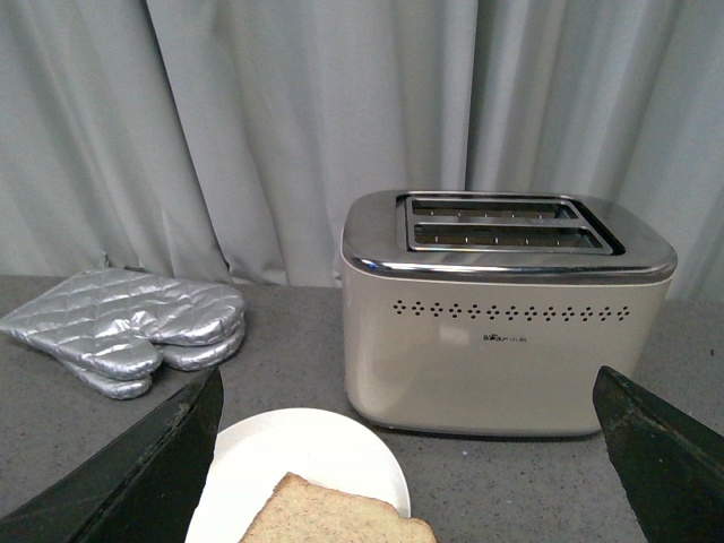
<question>Figure out the distance from the fingertips to the toaster @ (491,302).</question>
<answer>231 mm.</answer>
<question>Compute the x-y correction (gripper frame, no approach) needed to point the gripper at the bread @ (302,511).</question>
<answer>Left by 51 mm, down by 238 mm.</answer>
<question>remaining TCP advance to the bread @ (302,511)?</question>
<answer>118 mm.</answer>
